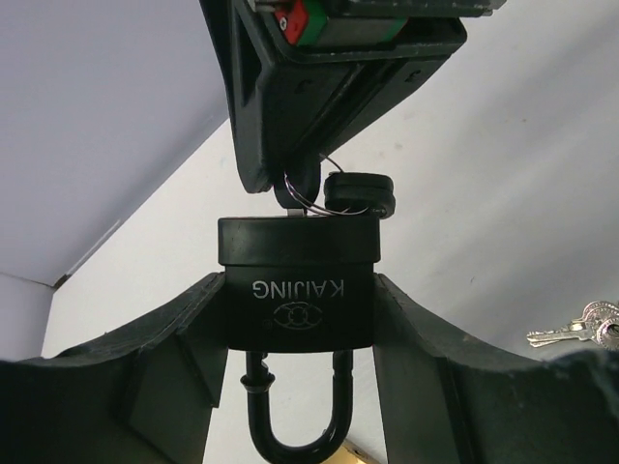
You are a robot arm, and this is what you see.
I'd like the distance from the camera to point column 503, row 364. 6.1 cm
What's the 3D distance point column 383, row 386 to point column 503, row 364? 6.0 cm
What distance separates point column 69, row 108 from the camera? 50.8 cm
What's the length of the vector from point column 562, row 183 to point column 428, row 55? 17.0 cm
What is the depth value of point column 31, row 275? 69.3 cm
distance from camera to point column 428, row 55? 10.1 cm
